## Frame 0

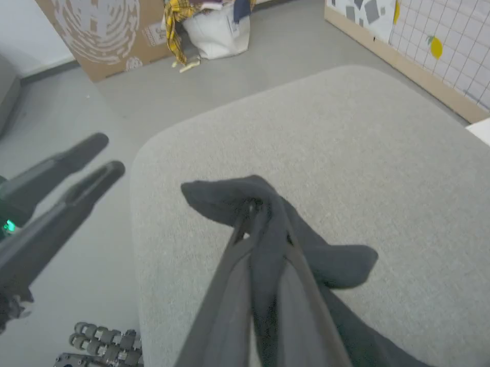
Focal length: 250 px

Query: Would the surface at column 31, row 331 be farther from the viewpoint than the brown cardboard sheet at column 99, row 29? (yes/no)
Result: no
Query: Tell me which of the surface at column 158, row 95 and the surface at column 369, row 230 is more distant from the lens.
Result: the surface at column 158, row 95
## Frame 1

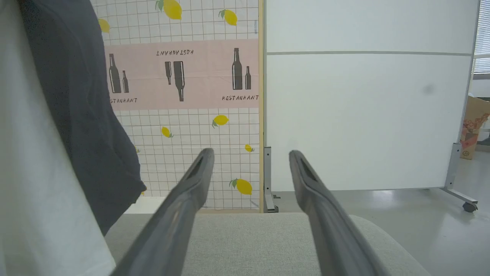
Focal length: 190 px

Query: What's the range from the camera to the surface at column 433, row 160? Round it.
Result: 106 centimetres
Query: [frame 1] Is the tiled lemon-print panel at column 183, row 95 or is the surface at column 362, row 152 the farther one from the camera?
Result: the surface at column 362, row 152
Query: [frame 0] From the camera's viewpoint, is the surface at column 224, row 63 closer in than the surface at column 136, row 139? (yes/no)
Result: no
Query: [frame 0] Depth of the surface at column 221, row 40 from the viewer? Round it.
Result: 130 centimetres
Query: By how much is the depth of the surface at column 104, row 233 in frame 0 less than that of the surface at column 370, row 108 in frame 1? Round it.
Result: 14 centimetres
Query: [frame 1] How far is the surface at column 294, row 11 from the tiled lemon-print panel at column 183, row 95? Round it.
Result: 71 centimetres
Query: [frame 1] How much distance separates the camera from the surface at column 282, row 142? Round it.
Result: 110 centimetres
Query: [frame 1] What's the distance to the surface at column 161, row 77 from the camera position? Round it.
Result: 89 centimetres
